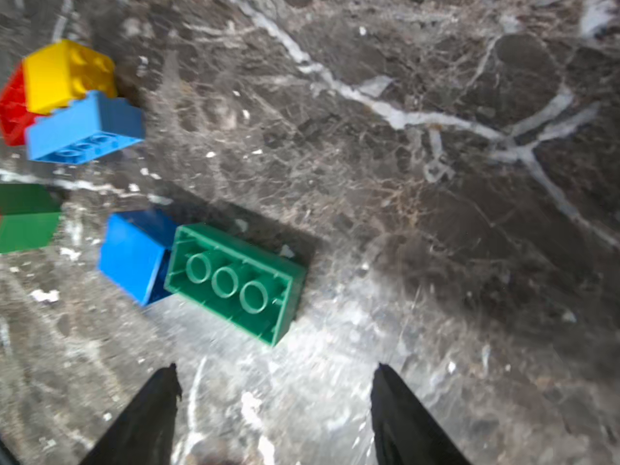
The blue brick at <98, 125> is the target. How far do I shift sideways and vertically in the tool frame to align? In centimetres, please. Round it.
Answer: 9 cm to the left / 4 cm up
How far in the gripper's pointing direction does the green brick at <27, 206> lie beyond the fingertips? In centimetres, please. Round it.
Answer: approximately 13 cm
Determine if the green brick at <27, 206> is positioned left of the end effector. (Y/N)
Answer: Y
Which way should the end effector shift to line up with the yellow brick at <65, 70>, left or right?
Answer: left
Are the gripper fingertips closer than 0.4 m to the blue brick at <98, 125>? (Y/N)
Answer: Y
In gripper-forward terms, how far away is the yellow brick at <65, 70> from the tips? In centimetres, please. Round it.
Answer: approximately 13 cm
